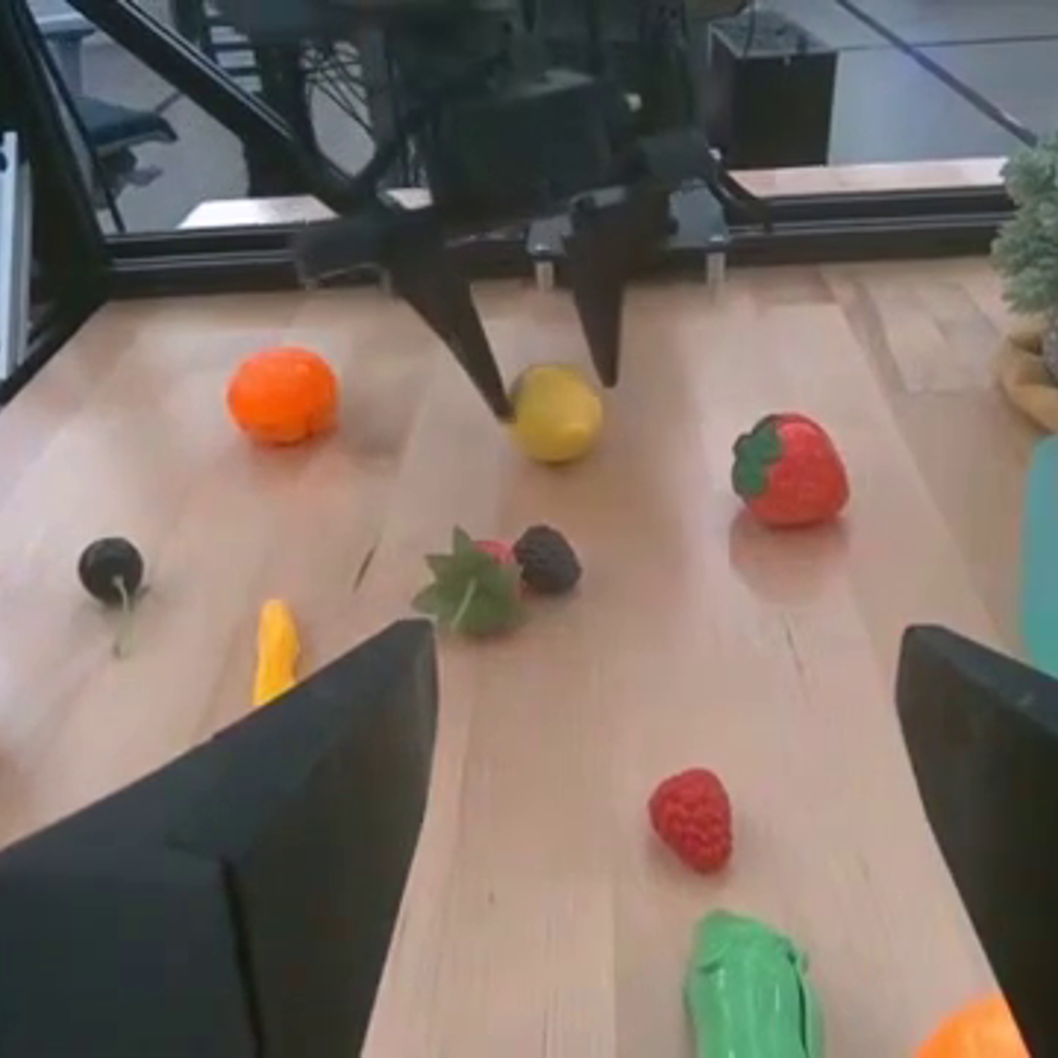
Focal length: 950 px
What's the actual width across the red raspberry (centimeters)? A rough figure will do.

My estimate is 2 centimetres.

